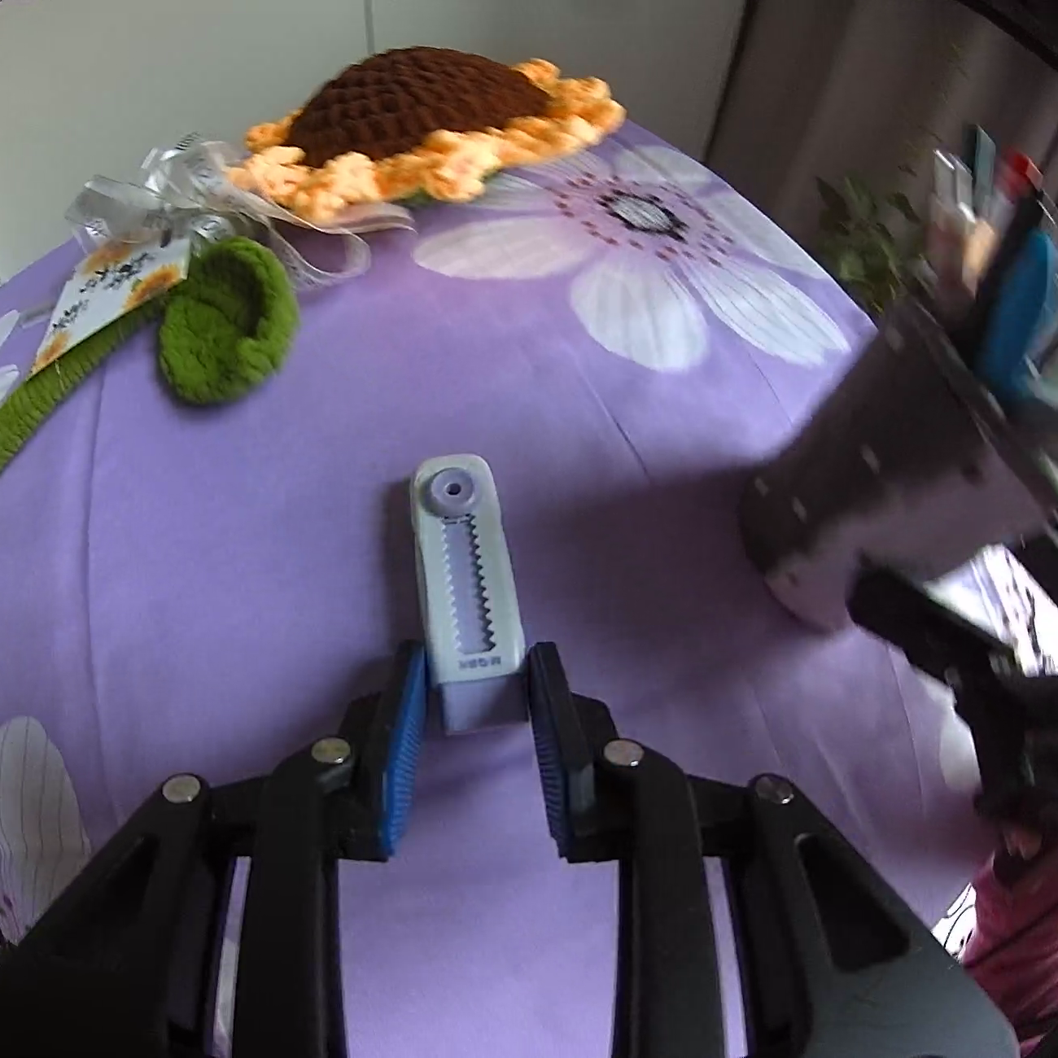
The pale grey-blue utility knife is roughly 2.4 cm across.
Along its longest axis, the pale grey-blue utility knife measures 7.4 cm.
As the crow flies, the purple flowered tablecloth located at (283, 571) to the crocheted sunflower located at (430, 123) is 18.8 cm.
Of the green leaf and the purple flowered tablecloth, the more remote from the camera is the green leaf.
